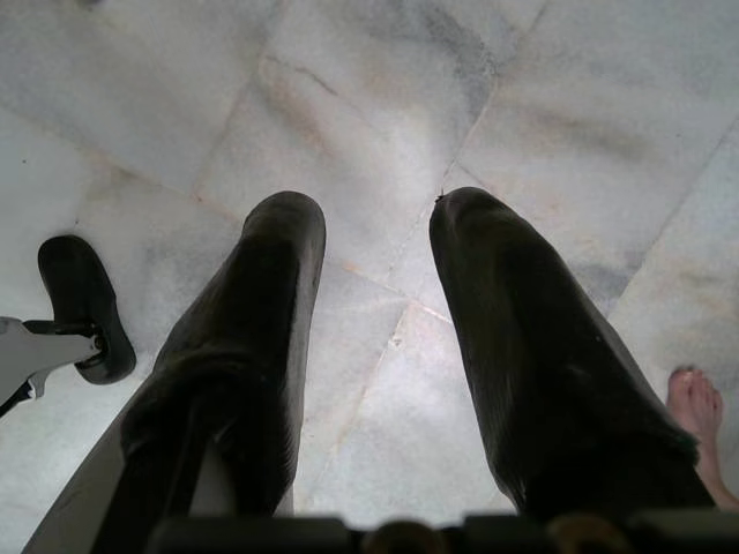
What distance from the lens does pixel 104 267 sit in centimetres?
59.8

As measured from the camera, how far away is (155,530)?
5.6 cm

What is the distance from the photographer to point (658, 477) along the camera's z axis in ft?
0.218

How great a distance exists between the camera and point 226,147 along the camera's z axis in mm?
596

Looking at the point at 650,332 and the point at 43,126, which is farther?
the point at 650,332

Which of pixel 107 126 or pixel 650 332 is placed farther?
pixel 650 332

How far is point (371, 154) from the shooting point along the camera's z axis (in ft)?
2.038

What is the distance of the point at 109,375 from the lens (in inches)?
23.69

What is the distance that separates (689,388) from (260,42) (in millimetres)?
788

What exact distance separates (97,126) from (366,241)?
364mm

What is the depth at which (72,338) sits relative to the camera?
1.710ft

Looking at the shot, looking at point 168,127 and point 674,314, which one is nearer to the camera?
point 168,127

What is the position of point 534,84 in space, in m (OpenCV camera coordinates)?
(0.241, -0.252, 0.635)

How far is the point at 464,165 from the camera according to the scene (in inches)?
25.12

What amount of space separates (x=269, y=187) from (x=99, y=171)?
0.208m

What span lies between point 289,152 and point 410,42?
0.216m

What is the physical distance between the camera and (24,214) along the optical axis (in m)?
0.580

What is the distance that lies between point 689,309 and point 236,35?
76.4 cm

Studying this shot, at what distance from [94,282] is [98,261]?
0.028m

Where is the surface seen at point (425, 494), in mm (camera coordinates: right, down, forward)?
(99, 341, 694)

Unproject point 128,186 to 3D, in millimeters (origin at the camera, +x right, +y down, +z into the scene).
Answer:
(-291, -103, 588)
